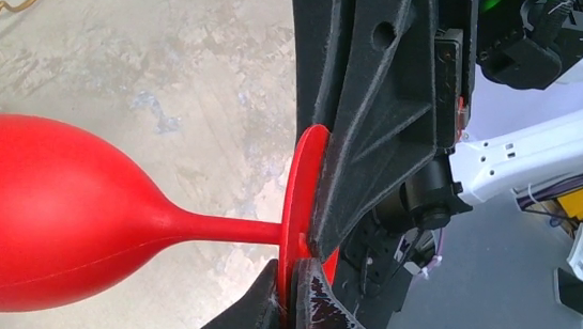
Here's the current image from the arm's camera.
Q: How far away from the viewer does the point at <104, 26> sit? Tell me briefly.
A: Approximately 21 in.
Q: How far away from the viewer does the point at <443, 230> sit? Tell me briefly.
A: Approximately 26 in.
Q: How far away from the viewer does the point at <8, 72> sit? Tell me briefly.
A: Approximately 18 in.
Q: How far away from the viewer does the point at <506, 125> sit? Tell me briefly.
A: Approximately 31 in.
